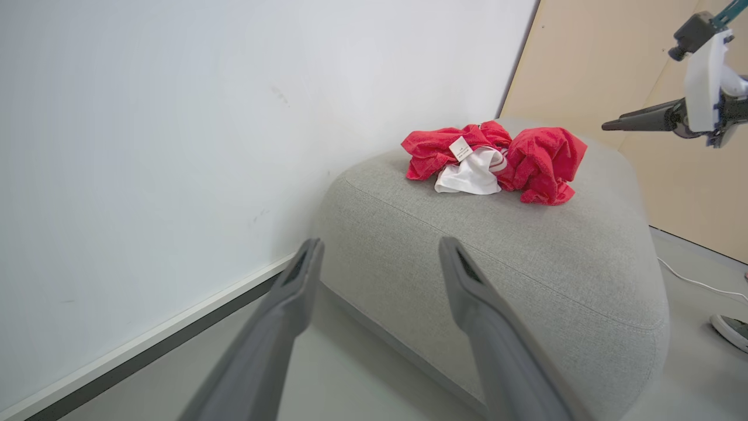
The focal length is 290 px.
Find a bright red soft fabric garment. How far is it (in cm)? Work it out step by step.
Pixel: (546, 149)
Edge pixels: (530, 202), (550, 128)
Apparent span = sqrt((550 - 530)^2 + (202 - 128)^2) = 77 px
Actual span: about 11.3 cm
Distance = focal length * actual span / apparent span = 290 * 11.3 / 77 = 42.6 cm
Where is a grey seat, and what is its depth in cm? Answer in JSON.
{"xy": [564, 256], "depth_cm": 37.3}
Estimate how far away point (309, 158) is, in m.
0.607
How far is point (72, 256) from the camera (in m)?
0.344
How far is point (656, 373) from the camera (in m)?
0.314
